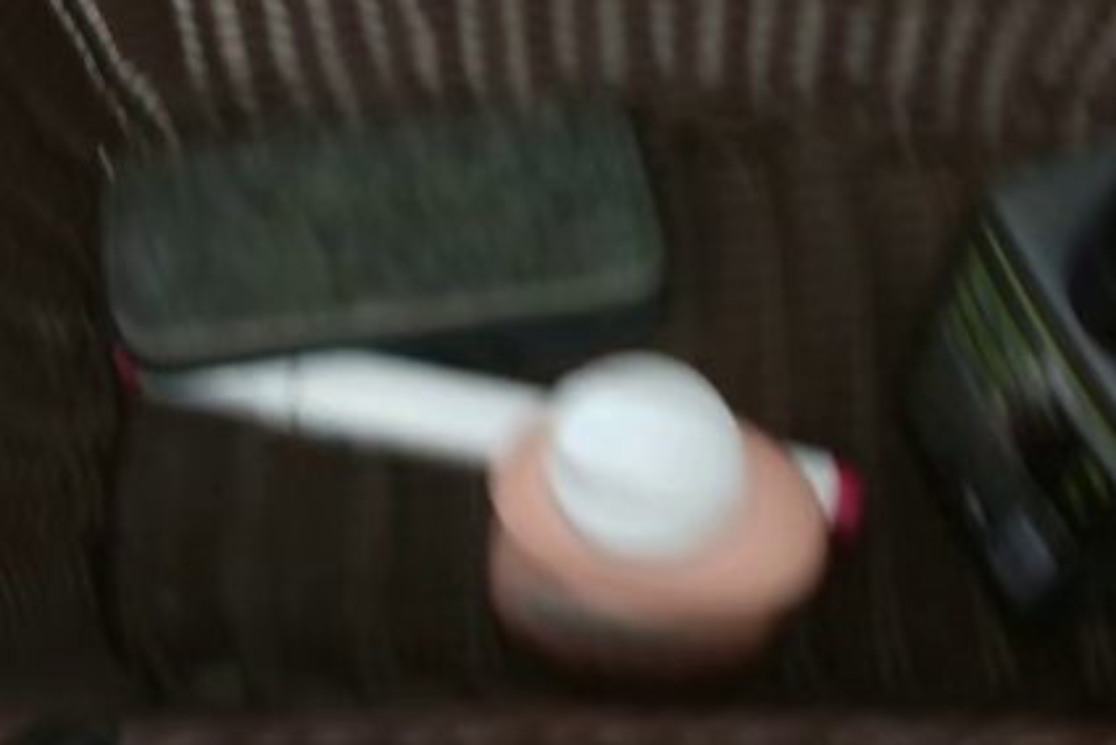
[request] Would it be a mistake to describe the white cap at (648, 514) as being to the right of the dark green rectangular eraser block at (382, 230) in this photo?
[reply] no
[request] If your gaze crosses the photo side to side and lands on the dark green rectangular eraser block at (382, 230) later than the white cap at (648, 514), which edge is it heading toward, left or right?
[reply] left
